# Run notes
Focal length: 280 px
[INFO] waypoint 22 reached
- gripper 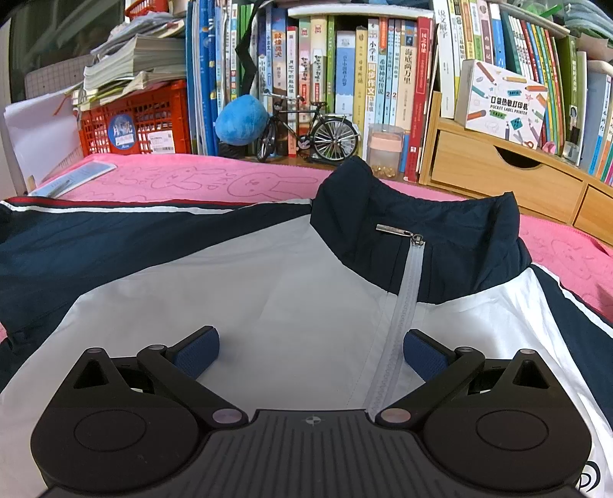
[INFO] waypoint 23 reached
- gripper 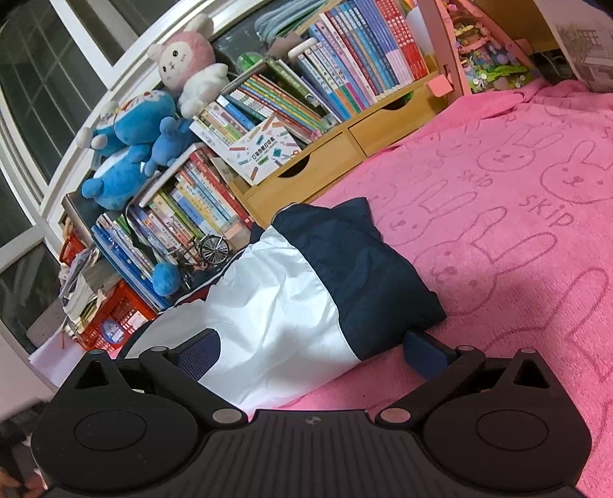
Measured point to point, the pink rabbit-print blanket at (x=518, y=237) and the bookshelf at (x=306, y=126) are 49.1cm apart.
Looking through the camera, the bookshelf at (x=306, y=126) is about 54.2cm away.
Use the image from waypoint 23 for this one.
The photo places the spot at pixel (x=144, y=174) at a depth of 55.3cm.
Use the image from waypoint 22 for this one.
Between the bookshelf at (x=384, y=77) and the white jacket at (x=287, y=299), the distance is 32.8cm.
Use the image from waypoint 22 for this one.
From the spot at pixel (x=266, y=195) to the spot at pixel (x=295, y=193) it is 3.1cm.
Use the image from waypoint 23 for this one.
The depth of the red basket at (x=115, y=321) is 63.3cm.
